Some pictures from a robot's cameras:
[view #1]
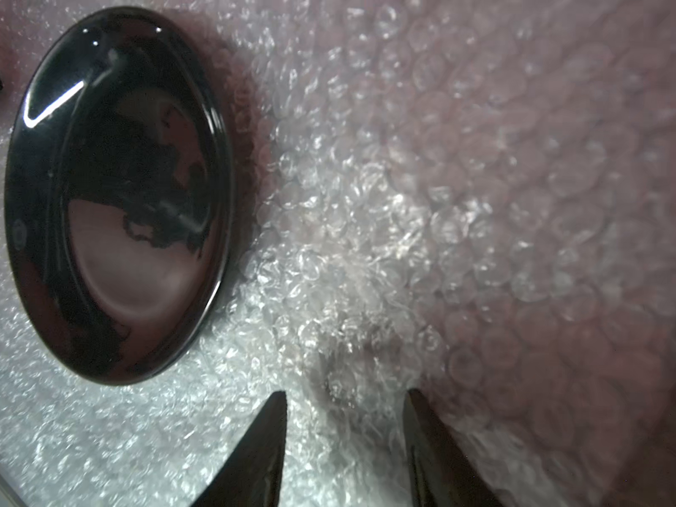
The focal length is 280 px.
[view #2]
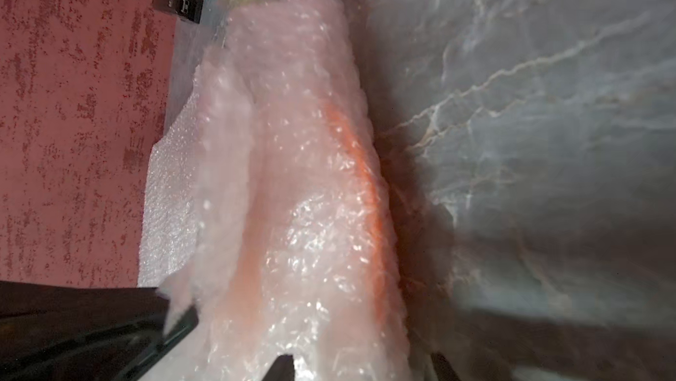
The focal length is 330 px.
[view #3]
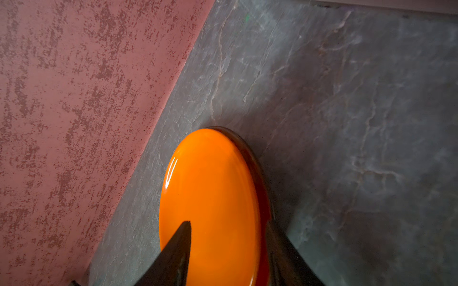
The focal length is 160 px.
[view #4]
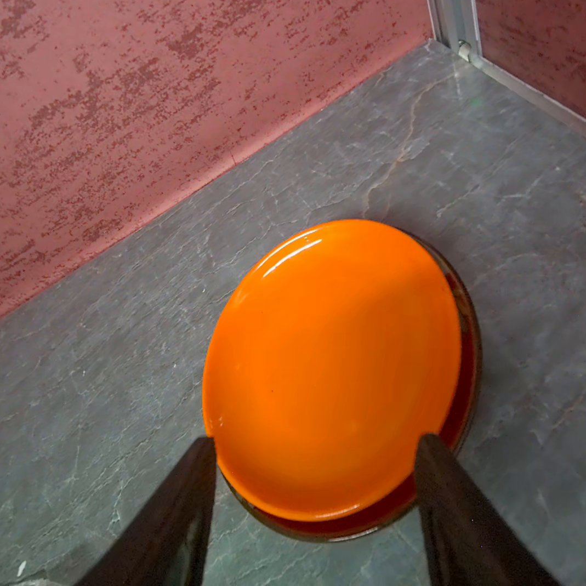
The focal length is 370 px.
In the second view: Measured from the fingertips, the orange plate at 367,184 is 0.056 m away.
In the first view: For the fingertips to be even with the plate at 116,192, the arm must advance 0.073 m.
